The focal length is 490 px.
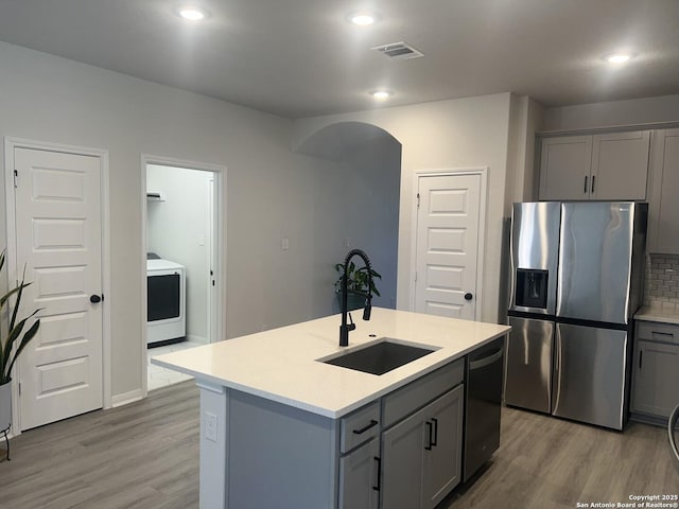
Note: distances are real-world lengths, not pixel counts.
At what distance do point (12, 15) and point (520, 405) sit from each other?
4430 millimetres

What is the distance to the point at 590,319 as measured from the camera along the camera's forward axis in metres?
3.70

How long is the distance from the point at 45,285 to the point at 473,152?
355 cm

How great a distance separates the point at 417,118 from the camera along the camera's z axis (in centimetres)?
460

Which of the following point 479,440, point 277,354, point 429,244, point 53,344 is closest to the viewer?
point 277,354

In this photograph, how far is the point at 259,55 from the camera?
3326mm

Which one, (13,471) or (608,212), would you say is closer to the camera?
(13,471)

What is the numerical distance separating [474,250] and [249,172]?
236cm

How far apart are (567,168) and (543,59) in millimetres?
1308

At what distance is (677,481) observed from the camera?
2.93 meters

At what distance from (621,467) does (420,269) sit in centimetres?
218

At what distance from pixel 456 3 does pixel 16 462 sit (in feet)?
12.0

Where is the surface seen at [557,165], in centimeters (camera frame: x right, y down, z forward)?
(192, -78, 431)

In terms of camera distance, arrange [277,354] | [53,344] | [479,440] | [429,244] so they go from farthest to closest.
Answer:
[429,244], [53,344], [479,440], [277,354]

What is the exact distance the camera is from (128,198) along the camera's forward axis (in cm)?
395

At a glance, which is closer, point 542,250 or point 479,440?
point 479,440

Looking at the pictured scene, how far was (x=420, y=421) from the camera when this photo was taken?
2.25 metres

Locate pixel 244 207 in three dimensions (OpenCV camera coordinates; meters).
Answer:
(-0.96, -0.48, 4.96)

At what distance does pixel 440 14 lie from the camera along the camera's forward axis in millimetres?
2586

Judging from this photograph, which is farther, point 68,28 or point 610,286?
point 610,286

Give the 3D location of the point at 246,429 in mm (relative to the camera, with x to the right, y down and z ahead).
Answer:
(-381, 720, 2006)

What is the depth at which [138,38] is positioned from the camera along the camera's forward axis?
10.1ft

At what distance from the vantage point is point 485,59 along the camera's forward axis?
10.8 ft
